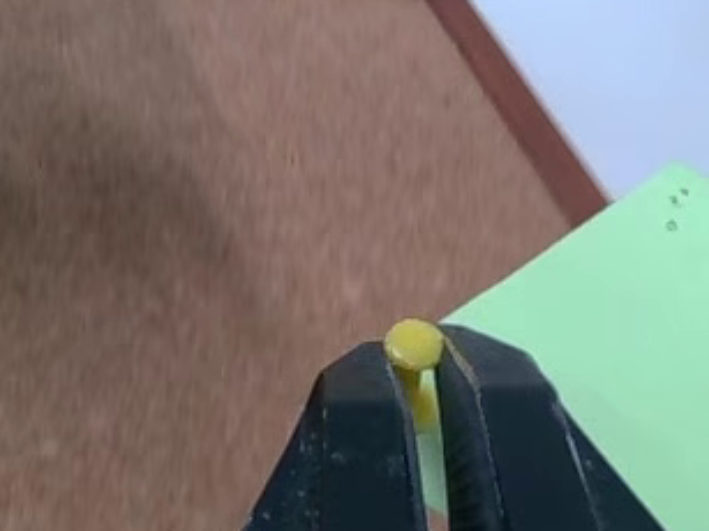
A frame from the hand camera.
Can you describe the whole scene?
Two dark gripper fingers hold a yellow pushpin near the corner of a light green sheet of paper. Behind them is a brown, speckled surface with a reddish-brown border, and a pale bluish-white area lies beyond it. The left side of the brown surface is in shadow.
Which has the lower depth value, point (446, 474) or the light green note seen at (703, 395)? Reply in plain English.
It's point (446, 474).
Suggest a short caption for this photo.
Gripper holding a yellow pushpin
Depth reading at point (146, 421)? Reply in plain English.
The camera is 7.5 in from point (146, 421).
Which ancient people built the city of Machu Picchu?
The Inca built Machu Picchu in the 15th century.
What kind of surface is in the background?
A brown, speckled, corkboard-like surface
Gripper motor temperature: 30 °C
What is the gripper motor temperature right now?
30 °C
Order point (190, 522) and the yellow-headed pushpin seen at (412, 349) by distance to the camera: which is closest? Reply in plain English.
The yellow-headed pushpin seen at (412, 349).
